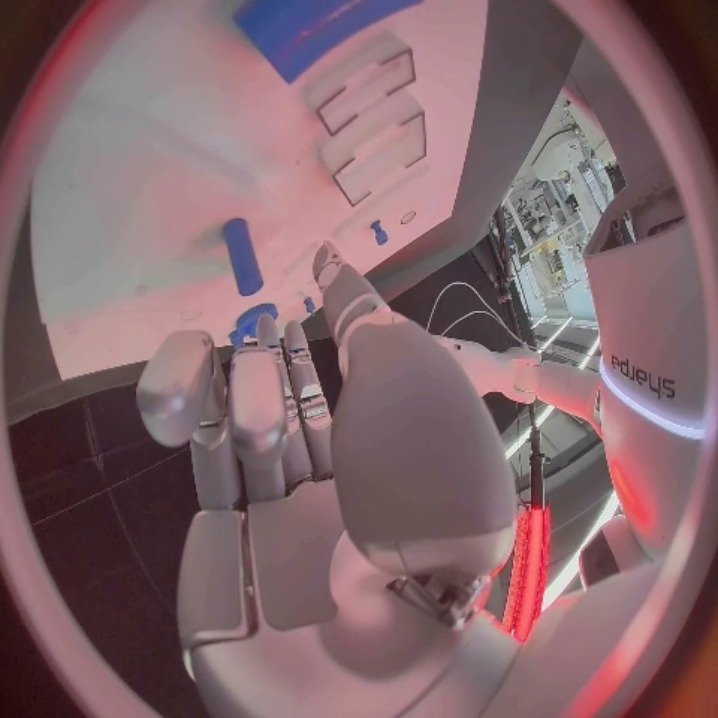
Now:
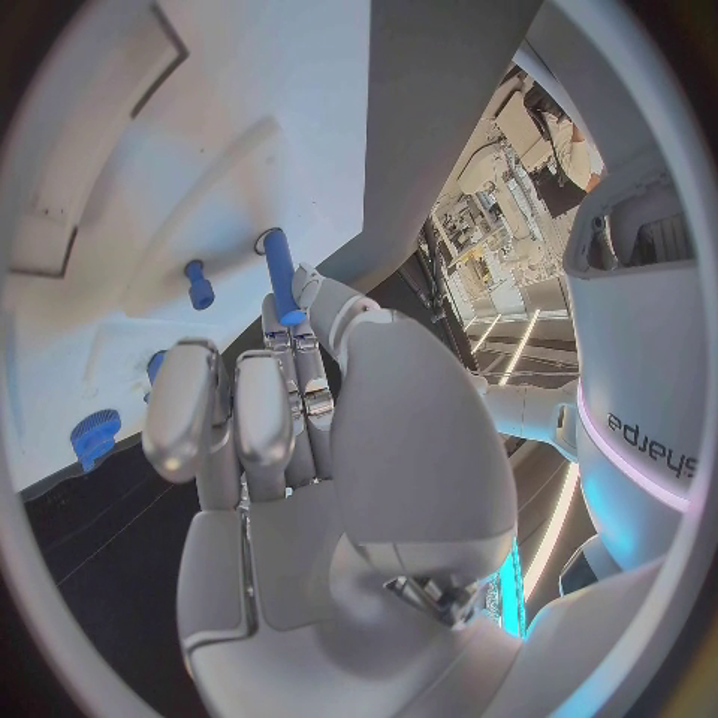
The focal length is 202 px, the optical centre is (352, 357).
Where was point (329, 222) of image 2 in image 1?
[433, 210]
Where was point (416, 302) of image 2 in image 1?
[485, 282]
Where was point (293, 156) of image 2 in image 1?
[427, 179]
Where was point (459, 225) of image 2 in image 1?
[535, 212]
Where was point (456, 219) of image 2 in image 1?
[532, 205]
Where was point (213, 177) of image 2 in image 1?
[398, 185]
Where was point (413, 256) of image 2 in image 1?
[485, 239]
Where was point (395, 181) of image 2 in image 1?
[473, 187]
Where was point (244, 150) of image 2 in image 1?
[411, 176]
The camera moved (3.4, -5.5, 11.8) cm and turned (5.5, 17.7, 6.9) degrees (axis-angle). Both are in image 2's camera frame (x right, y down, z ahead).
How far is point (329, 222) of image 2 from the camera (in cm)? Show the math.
Same point in image 1: (433, 210)
Lens distortion: too large to triangulate
Depth by eye ≈ 15.8 cm
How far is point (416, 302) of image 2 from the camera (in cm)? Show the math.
Same point in image 1: (485, 282)
Lens distortion: too large to triangulate
Depth by eye ≈ 68.3 cm
